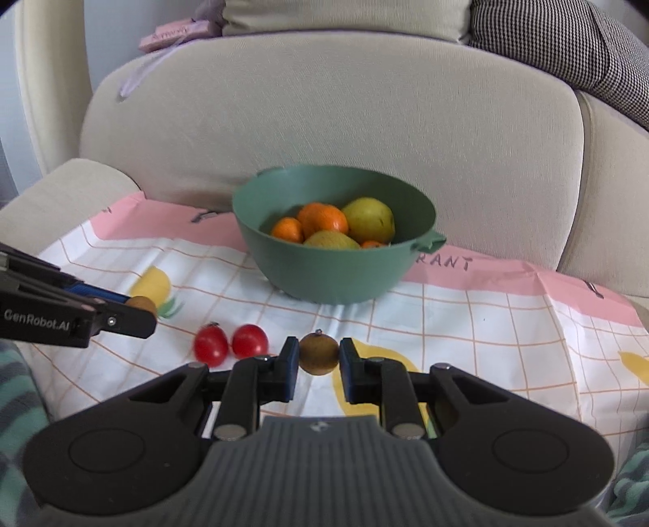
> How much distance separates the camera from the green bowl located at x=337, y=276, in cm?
23.1 cm.
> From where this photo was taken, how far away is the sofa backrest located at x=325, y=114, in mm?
365 mm.
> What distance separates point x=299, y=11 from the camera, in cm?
33.6 cm.
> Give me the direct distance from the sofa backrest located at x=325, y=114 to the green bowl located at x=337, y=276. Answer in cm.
25.2 cm.
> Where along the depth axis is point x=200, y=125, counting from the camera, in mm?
405 mm.
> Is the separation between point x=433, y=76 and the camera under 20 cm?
No.
